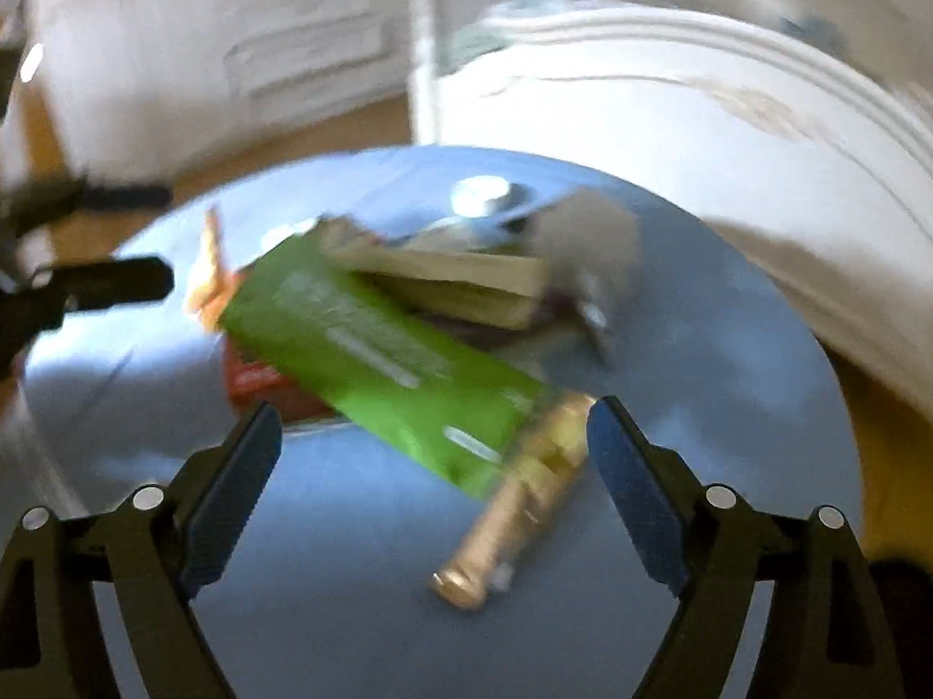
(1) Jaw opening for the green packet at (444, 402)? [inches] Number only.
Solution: 2
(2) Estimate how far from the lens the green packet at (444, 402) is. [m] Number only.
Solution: 0.18
